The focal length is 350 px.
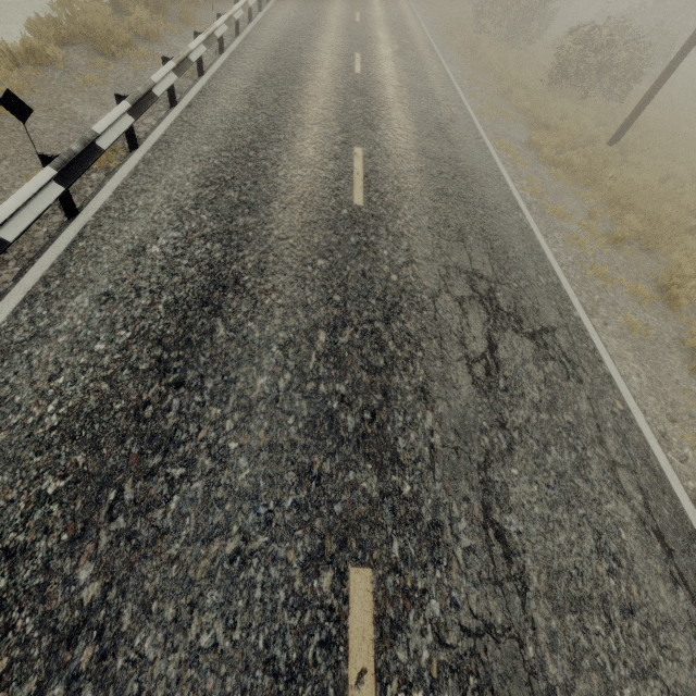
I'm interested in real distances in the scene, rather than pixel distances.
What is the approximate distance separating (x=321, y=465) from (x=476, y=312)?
3.07 m

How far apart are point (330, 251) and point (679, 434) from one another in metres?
5.21

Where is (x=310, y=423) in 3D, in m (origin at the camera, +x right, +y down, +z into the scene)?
(-0.35, 0.71, 3.28)

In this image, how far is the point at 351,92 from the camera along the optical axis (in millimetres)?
9188

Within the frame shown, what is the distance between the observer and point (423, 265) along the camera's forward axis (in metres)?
5.18

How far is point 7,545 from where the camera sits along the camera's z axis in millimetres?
2355

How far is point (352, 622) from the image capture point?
7.97 feet

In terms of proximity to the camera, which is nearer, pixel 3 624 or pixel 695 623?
pixel 3 624

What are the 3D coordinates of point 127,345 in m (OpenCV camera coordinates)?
(-2.18, -0.03, 3.45)

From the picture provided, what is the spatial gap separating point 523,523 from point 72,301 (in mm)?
4963

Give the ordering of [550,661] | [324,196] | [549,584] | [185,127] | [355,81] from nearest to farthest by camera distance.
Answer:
[550,661] < [549,584] < [324,196] < [185,127] < [355,81]

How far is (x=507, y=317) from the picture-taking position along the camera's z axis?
4910 millimetres

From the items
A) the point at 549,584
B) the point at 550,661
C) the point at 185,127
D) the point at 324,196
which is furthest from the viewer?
the point at 185,127

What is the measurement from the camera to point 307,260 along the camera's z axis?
470cm

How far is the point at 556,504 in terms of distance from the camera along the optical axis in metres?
3.33

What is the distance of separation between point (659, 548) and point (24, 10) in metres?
18.2

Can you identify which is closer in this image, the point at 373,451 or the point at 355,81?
the point at 373,451

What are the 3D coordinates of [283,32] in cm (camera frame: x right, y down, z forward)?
(-218, -1065, 1173)

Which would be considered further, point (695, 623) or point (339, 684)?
point (695, 623)

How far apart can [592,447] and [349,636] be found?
3.19 meters

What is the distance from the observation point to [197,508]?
2674 millimetres

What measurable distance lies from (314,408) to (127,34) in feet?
35.6

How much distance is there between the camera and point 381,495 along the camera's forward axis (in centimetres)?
300
